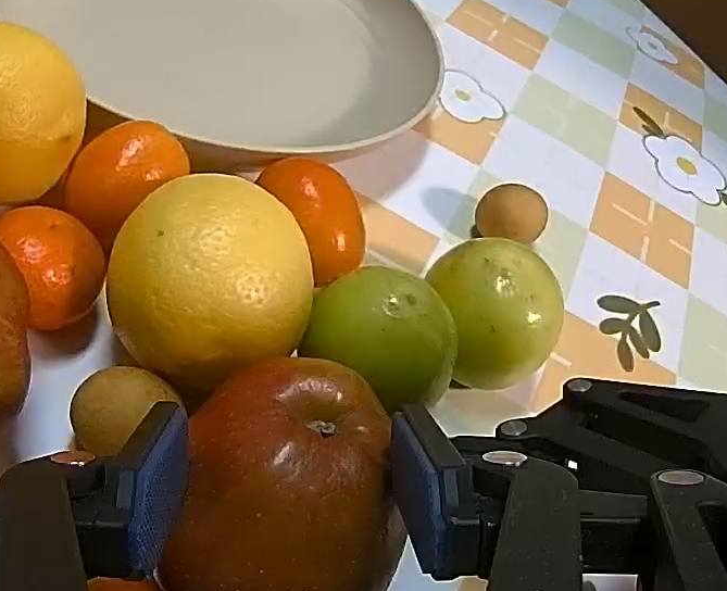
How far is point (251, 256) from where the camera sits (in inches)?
7.94

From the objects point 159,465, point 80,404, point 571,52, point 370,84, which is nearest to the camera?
point 159,465

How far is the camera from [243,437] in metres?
0.145

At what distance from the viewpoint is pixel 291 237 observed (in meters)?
0.214

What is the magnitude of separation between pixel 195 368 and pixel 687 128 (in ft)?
1.227

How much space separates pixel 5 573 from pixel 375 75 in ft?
1.017

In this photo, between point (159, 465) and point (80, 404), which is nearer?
point (159, 465)

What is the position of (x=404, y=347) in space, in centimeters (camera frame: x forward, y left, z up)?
(21.4, -1.1, -1.4)

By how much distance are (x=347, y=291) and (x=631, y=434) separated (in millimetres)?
85

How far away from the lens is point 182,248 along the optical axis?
0.193m

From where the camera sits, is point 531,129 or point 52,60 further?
point 531,129

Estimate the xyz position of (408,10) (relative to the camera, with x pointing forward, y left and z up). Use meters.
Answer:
(0.367, -0.022, 0.133)

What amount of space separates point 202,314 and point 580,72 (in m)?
0.336

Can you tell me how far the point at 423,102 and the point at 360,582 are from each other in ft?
0.711

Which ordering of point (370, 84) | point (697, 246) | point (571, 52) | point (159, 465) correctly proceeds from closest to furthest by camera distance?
point (159, 465)
point (370, 84)
point (697, 246)
point (571, 52)

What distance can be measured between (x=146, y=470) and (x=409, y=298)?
0.381 feet

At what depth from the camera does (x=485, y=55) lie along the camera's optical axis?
1.378 feet

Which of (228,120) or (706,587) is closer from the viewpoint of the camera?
(706,587)

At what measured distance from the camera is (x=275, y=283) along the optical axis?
20.5cm

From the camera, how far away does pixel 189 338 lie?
192mm

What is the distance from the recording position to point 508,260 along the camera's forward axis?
0.822ft

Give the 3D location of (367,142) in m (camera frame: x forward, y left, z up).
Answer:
(0.283, -0.002, 0.053)

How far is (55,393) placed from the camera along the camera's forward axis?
0.209 m
